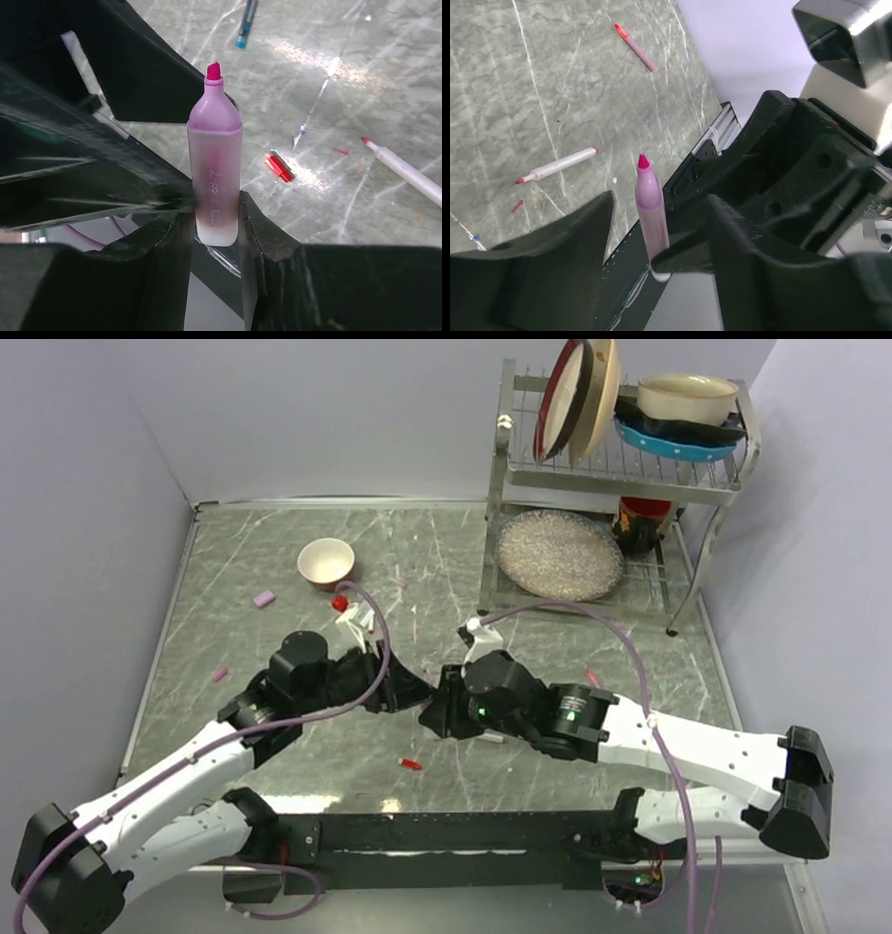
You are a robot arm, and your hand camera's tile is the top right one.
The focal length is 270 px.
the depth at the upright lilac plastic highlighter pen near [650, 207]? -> 130 mm
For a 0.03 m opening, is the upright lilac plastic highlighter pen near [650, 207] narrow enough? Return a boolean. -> true
